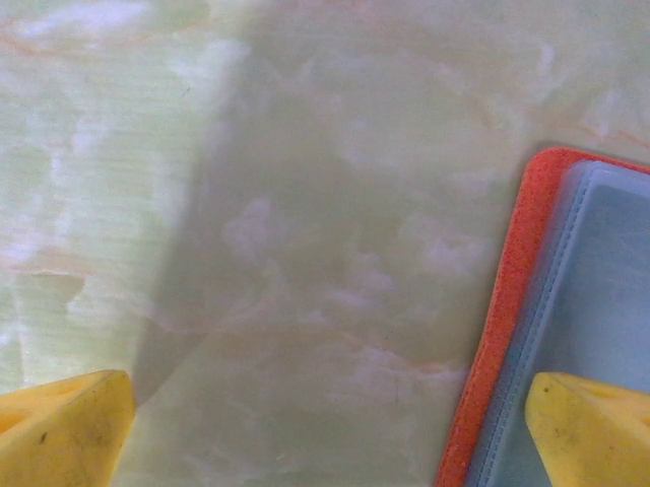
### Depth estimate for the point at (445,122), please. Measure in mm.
Roughly 98 millimetres

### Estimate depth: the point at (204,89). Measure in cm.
Roughly 9.5 centimetres

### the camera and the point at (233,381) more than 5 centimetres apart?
Yes

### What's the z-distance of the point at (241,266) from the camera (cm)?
Roughly 9.6 centimetres

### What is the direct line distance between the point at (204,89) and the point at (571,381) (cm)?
Roughly 10.4 centimetres

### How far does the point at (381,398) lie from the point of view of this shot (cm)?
Roughly 9.9 centimetres

